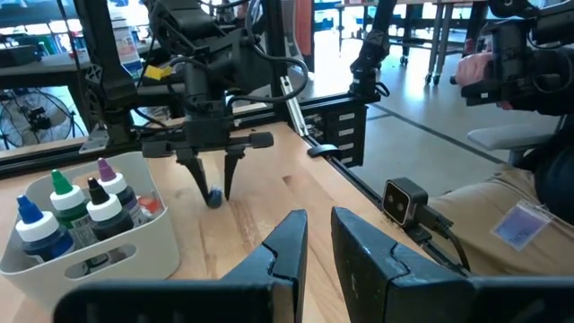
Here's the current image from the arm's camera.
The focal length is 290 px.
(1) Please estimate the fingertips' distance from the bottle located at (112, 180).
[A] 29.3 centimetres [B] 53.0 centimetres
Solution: [A] 29.3 centimetres
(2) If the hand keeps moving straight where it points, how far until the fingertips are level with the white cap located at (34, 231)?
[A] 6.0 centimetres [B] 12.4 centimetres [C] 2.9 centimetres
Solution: [B] 12.4 centimetres
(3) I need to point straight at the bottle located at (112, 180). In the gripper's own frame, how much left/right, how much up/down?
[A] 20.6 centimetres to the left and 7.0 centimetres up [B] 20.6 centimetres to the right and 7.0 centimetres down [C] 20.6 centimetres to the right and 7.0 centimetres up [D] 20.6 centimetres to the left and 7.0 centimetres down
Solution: [D] 20.6 centimetres to the left and 7.0 centimetres down
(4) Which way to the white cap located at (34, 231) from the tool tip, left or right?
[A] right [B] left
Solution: [B] left
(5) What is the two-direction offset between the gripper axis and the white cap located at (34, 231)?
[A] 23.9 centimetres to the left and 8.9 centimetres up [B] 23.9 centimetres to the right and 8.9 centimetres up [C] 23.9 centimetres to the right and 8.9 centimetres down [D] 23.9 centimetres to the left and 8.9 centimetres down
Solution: [D] 23.9 centimetres to the left and 8.9 centimetres down
